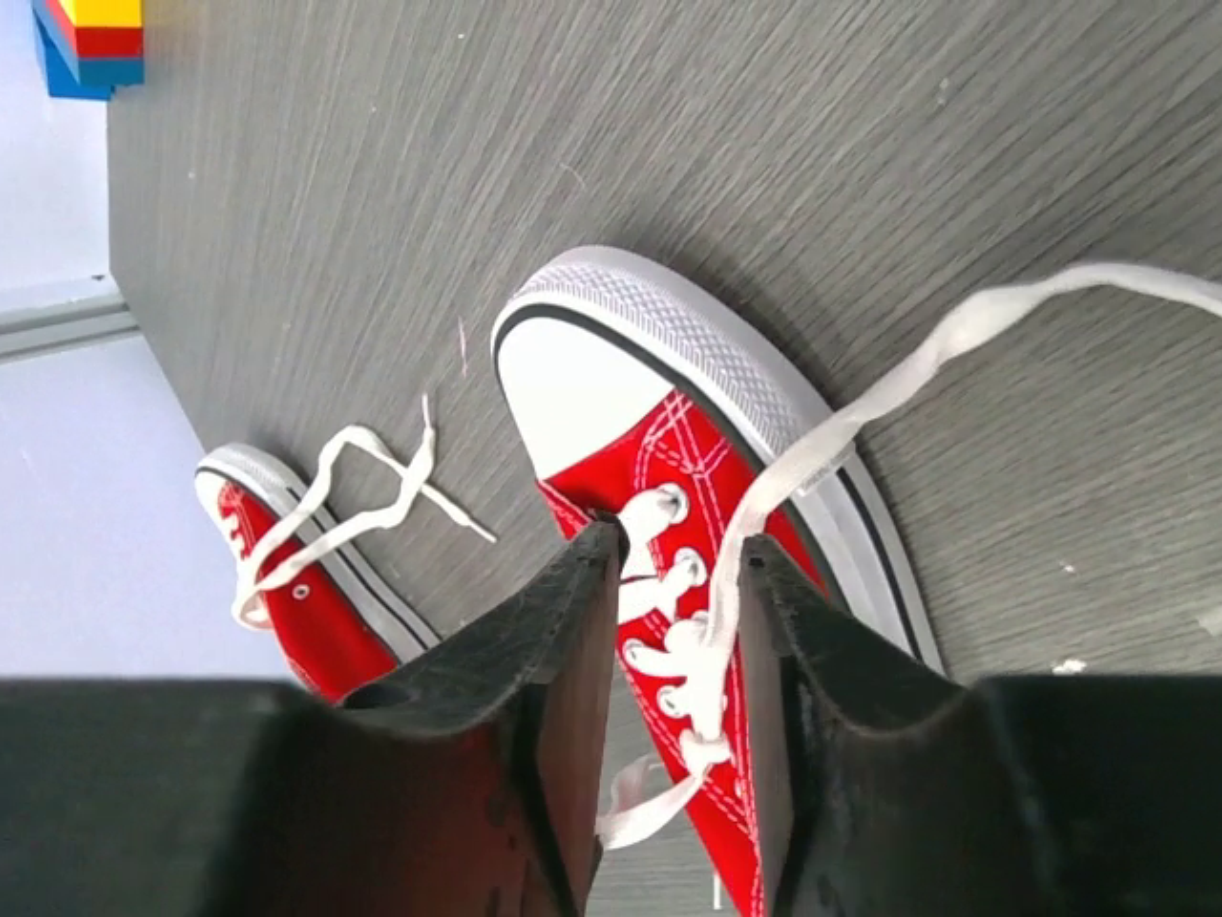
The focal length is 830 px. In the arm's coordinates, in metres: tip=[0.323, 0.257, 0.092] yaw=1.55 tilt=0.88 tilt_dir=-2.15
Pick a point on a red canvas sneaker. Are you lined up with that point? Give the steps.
Red canvas sneaker: pixel (314, 597)
Going straight down, the gripper lands at: (908, 434)
Gap right in the image ≈ -0.310 m
Gap up in the image ≈ -0.182 m
Image right, in the arm's axes = (cos(yaw), sin(yaw)) = (cos(1.55), sin(1.55)) = (0.021, 1.000)
Image up, in the arm's axes = (-sin(yaw), cos(yaw)) = (-1.000, 0.021)
Move = gap right × image right + gap up × image up = -0.310 × (0.021, 1.000) + (-0.182) × (-1.000, 0.021) = (0.175, -0.314) m
New position = tip + move = (0.323, 0.257) + (0.175, -0.314) = (0.498, -0.057) m
Length of the move = √(0.175² + (-0.314)²) = 0.359 m
Lined up (within 0.02 m)? 0.359 ≥ 0.02, so no
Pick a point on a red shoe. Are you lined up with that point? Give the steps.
Red shoe: pixel (661, 402)
Going straight down, the gripper lands at: (908, 434)
Gap right in the image ≈ -0.043 m
Gap up in the image ≈ 0.007 m
Image right, in the arm's axes = (cos(yaw), sin(yaw)) = (cos(1.55), sin(1.55)) = (0.021, 1.000)
Image up, in the arm's axes = (-sin(yaw), cos(yaw)) = (-1.000, 0.021)
Move = gap right × image right + gap up × image up = -0.043 × (0.021, 1.000) + 0.007 × (-1.000, 0.021) = (-0.008, -0.043) m
New position = tip + move = (0.323, 0.257) + (-0.008, -0.043) = (0.315, 0.214) m
Length of the move = √((-0.008)² + (-0.043)²) = 0.044 m
Lined up (within 0.02 m)? 0.044 ≥ 0.02, so no
